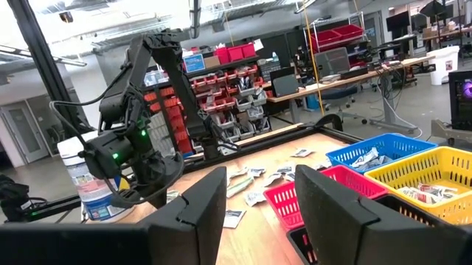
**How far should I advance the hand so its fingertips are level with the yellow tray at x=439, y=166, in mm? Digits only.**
251

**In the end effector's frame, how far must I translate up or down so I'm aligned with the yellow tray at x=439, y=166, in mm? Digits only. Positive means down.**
131

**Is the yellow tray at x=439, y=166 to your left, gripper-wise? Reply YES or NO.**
NO

